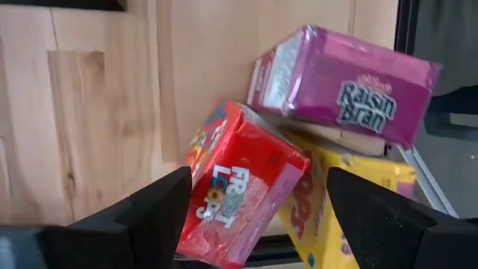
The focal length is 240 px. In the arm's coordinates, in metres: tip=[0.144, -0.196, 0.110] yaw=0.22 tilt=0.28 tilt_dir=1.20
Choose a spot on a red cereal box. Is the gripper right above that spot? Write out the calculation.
Red cereal box: pixel (243, 183)
Going straight down, the gripper lands at: (259, 174)
Offset right in the image ≈ -0.008 m
Offset up in the image ≈ -0.003 m
Image right, in the arm's axes = (cos(yaw), sin(yaw)) = (cos(0.22), sin(0.22)) = (0.976, 0.218)
Image up, in the arm's axes = (-sin(yaw), cos(yaw)) = (-0.218, 0.976)
Move = offset right × image right + offset up × image up = -0.008 × (0.976, 0.218) + (-0.003) × (-0.218, 0.976) = (-0.007, -0.005) m
Goal = tip + move = (0.144, -0.196) + (-0.007, -0.005) = (0.137, -0.201) m
Distance to move = √((-0.007)² + (-0.005)²) = 0.009 m
Lined up (within 0.02 m)? 0.009 < 0.02, so yes
